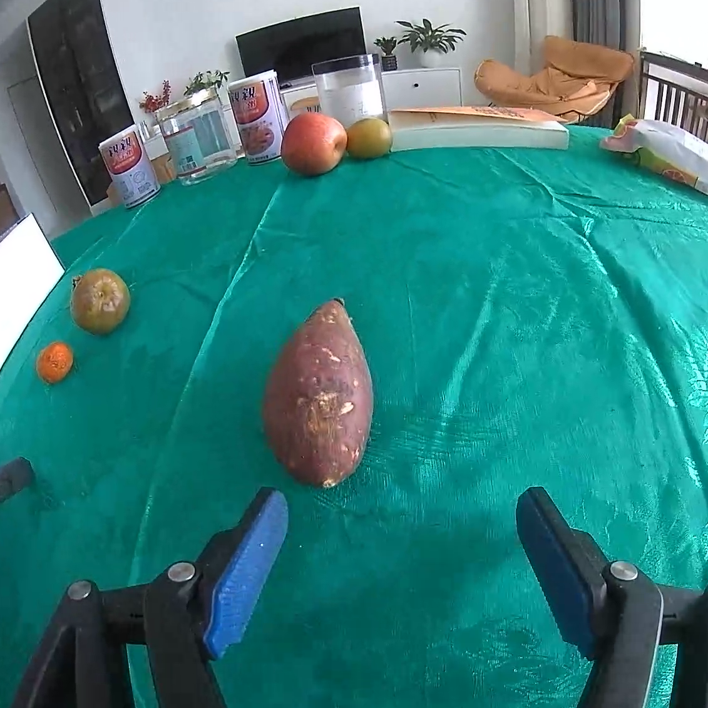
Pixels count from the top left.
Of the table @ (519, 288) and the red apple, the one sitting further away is the red apple.
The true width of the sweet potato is 4 cm.
